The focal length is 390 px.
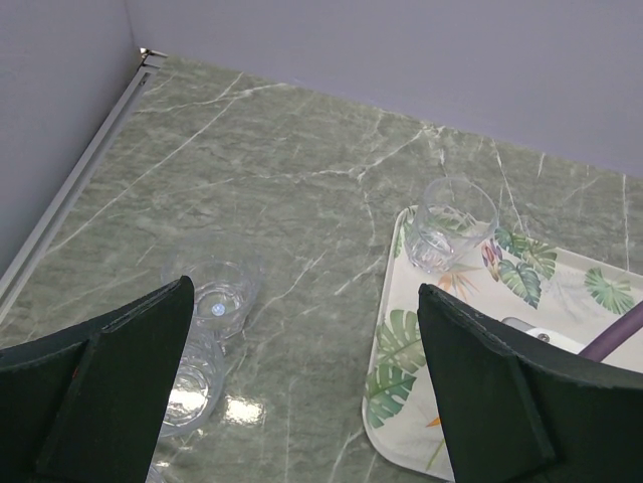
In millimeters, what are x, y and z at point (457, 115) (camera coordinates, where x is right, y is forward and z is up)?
(221, 628, 206)

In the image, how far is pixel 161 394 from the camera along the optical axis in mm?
121

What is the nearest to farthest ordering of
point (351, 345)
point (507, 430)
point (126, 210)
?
point (507, 430)
point (351, 345)
point (126, 210)

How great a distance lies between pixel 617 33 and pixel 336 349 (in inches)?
20.99

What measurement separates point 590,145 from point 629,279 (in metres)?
0.238

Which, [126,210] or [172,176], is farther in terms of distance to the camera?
[172,176]

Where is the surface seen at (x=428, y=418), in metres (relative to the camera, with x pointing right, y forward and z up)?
(0.107, 0.387, -0.172)

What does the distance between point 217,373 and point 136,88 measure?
434 millimetres

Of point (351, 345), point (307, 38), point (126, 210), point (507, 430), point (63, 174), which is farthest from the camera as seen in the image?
point (307, 38)

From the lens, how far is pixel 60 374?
75mm

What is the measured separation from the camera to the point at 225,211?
1.551ft

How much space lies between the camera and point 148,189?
1.537 ft

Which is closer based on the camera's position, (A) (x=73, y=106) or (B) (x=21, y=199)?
(B) (x=21, y=199)

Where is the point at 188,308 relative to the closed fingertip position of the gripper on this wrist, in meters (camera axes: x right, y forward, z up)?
(-0.043, -0.004, -0.006)

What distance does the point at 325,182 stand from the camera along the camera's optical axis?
20.71 inches

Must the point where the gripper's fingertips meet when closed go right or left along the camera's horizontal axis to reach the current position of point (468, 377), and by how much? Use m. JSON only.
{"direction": "right", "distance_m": 0.043}

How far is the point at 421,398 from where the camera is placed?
0.395m

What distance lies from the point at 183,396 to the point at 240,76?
0.466m

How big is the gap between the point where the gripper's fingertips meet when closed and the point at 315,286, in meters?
0.297

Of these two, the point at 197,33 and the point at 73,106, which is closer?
the point at 73,106

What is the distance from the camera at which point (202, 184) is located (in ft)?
1.596

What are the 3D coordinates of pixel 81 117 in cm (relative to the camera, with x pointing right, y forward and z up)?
(-30.8, 50.3, 16.4)

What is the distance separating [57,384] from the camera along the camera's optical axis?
0.074 metres

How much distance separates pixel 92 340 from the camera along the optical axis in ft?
0.286

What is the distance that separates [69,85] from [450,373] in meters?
0.543

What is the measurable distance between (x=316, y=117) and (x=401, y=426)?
1.410 ft

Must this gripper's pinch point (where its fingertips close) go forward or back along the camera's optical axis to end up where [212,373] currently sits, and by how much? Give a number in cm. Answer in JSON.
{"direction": "forward", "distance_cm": 22.7}
